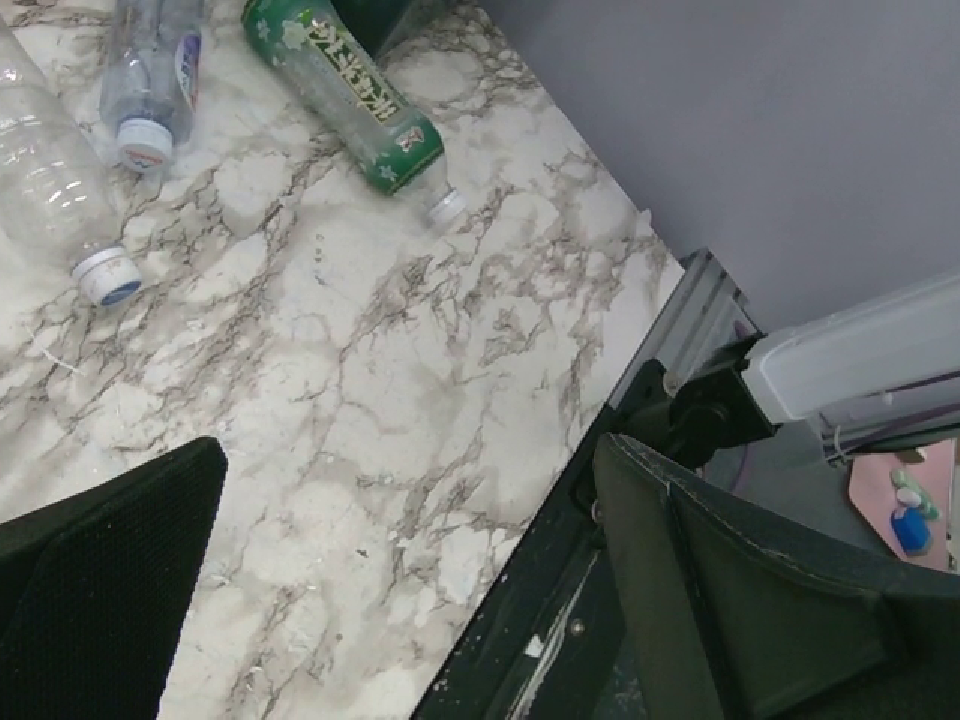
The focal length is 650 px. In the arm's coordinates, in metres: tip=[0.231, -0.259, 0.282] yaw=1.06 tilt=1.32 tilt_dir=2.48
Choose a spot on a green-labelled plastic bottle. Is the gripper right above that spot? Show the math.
Green-labelled plastic bottle: at (303, 41)
Going straight down, the gripper lands at: (165, 564)
Offset right in the image ≈ 0.028 m
Offset up in the image ≈ 0.364 m
Image right, in the arm's axes = (cos(yaw), sin(yaw)) = (cos(1.06), sin(1.06)) = (0.489, 0.872)
Image up, in the arm's axes = (-sin(yaw), cos(yaw)) = (-0.872, 0.489)
Move = offset right × image right + offset up × image up = 0.028 × (0.489, 0.872) + 0.364 × (-0.872, 0.489) = (-0.304, 0.202) m
Target = tip + move = (0.231, -0.259) + (-0.304, 0.202) = (-0.073, -0.057) m
Distance to move = √((-0.304)² + 0.202²) = 0.365 m
Lined up (within 0.02 m)? 0.365 ≥ 0.02, so no
